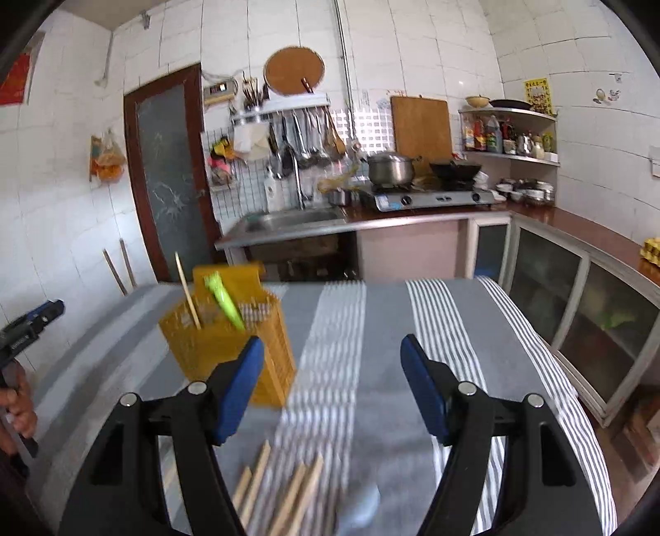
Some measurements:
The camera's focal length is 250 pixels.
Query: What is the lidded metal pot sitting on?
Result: The lidded metal pot is sitting on the stove.
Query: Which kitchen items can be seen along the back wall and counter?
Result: There is a sink, a stove, a lidded pot, a dark pan, cutting boards, hanging utensils and shelves with bottles.
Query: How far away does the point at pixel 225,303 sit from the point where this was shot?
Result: 11.9 inches
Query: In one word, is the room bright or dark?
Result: Bright
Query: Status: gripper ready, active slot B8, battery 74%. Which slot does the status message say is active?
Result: The active slot is B8.
